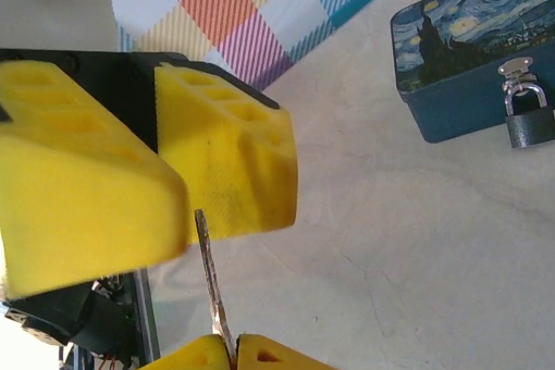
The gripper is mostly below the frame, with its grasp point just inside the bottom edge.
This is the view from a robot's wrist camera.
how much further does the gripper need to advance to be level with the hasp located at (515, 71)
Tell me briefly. About 277 mm along the axis.
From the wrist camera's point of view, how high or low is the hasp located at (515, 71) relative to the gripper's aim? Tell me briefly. Offset is 17 mm up.
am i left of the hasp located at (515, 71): yes
